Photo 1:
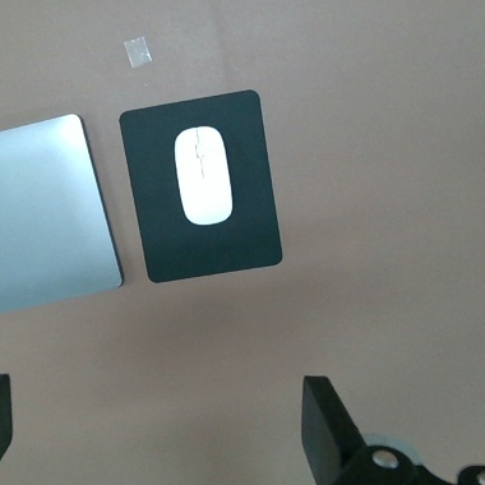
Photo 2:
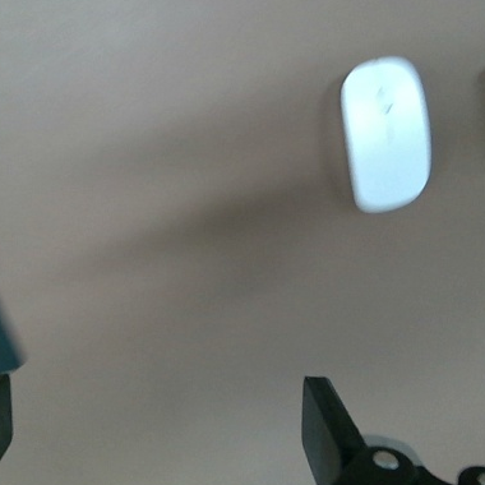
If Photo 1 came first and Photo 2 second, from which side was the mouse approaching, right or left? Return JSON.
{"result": "left"}
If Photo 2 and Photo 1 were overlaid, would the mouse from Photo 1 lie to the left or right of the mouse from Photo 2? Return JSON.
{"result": "left"}
